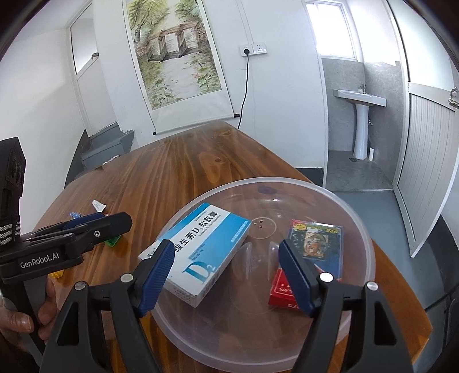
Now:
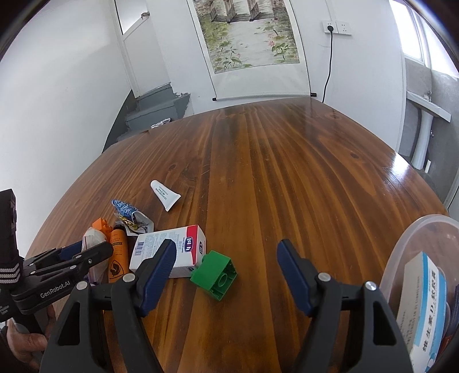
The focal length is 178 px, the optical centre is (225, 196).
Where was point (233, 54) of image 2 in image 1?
[166, 90]
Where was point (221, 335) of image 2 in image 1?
[110, 262]
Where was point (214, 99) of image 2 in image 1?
[154, 133]
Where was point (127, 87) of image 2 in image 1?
[81, 127]
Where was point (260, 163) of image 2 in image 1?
[152, 180]
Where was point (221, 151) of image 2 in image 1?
[135, 177]
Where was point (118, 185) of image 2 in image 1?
[75, 209]
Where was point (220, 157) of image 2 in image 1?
[133, 181]
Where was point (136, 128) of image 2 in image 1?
[90, 166]
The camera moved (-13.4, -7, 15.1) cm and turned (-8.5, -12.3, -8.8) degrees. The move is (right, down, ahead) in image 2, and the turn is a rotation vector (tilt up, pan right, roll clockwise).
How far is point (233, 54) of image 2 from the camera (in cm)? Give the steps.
In image 1: (166, 90)
Lens distortion: too large to triangulate
Depth ≈ 94.0 cm
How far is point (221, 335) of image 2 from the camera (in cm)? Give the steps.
In image 1: (110, 262)
Lens distortion: too large to triangulate
Depth ≈ 11.0 cm
